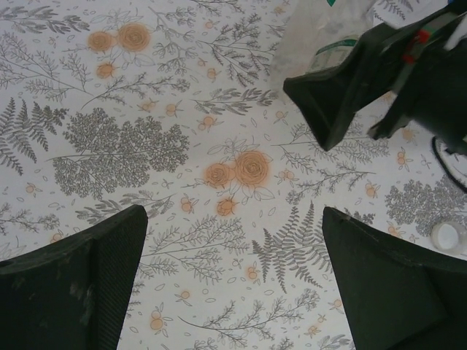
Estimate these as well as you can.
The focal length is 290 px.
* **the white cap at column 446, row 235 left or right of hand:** right
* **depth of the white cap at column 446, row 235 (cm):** 36
